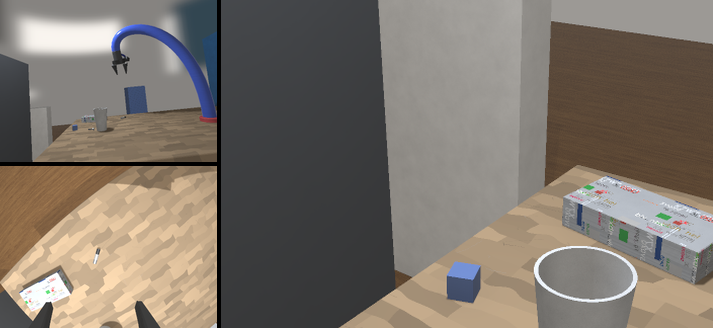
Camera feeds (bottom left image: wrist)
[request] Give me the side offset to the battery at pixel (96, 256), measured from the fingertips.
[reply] 1.0 centimetres to the right to line up with the battery at pixel (96, 256).
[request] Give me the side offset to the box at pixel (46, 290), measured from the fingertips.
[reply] 13.7 centimetres to the left to line up with the box at pixel (46, 290).
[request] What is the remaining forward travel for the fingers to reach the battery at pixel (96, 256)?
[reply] Approx. 26.8 centimetres.
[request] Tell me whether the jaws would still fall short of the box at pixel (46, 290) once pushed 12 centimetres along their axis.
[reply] Yep.
